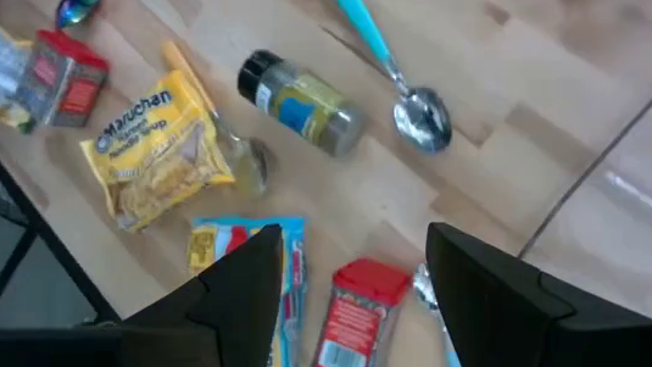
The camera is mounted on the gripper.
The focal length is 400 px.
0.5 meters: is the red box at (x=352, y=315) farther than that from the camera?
No
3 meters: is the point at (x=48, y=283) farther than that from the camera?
No
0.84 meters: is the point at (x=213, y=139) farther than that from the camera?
No
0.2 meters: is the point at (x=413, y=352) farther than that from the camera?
Yes
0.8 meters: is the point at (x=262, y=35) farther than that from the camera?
No
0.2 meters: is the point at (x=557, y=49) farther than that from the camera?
Yes
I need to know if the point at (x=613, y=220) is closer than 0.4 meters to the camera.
Yes
